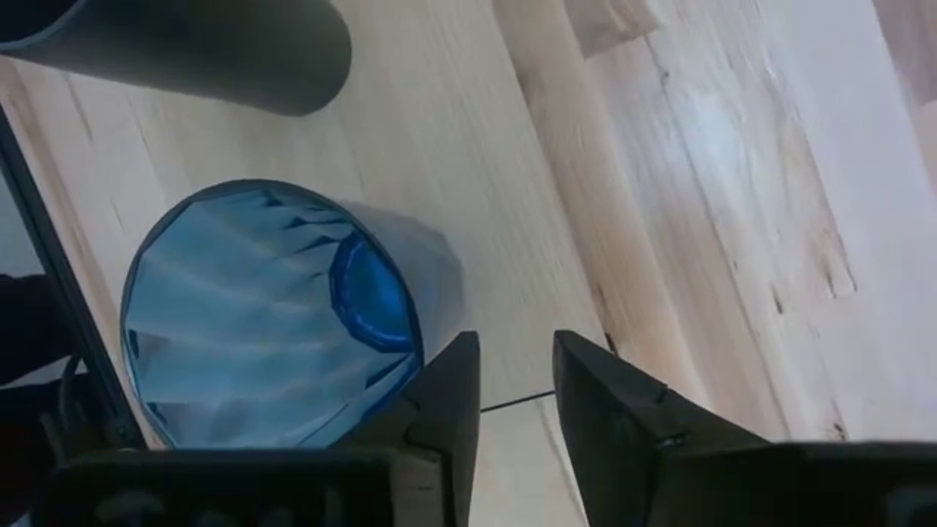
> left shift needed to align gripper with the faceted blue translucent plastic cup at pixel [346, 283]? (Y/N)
Y.
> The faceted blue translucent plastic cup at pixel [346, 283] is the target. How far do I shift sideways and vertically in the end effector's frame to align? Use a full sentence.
In the tool frame, pointing the fingers straight at the faceted blue translucent plastic cup at pixel [346, 283] calls for a shift of 7.1 centimetres to the left and 3.4 centimetres down.
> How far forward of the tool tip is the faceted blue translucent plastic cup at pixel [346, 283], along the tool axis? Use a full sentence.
Along the tool axis, the faceted blue translucent plastic cup at pixel [346, 283] sits beyond the tool tip by 11.8 centimetres.
